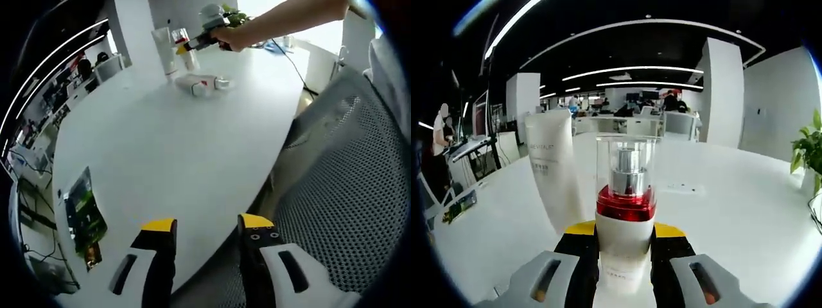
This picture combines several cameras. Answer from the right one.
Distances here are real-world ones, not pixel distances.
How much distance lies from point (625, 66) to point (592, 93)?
173.9 centimetres

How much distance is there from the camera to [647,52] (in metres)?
2.811

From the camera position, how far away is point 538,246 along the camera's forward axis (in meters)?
0.153

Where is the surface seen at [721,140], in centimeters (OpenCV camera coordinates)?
(178.0, -38.0, 202.3)

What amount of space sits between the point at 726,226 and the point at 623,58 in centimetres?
449.1

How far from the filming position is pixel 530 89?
10.424ft

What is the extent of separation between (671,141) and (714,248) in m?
0.682

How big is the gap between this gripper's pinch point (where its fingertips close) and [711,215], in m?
0.199

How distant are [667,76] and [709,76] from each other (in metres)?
3.023

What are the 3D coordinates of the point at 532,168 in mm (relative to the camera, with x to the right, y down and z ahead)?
(-83, 7, 102)

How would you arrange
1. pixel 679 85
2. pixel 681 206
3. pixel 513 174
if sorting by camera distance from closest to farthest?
pixel 681 206, pixel 513 174, pixel 679 85

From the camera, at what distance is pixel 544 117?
84 millimetres

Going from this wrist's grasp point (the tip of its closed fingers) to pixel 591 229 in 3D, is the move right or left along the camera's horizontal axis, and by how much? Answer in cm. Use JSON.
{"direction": "left", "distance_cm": 3.5}

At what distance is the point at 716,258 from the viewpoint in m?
0.130

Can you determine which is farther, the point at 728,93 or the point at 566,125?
the point at 728,93

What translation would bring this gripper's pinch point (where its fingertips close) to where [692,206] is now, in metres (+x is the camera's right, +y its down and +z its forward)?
(0.134, 0.043, 0.125)

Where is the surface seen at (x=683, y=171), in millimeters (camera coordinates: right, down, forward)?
(188, 35, 406)

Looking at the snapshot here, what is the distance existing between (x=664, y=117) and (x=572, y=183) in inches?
68.81

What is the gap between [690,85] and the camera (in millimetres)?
4247

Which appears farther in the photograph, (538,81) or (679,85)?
(679,85)

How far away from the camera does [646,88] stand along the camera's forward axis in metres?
4.665

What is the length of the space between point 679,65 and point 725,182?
4.649m

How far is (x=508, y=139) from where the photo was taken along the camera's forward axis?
133.9 cm

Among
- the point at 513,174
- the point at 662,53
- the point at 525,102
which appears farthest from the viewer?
the point at 525,102

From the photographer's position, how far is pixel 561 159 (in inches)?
3.55

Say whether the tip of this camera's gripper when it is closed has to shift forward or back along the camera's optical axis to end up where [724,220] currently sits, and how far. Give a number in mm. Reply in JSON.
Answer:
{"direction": "forward", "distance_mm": 72}

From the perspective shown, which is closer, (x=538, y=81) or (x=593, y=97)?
(x=538, y=81)
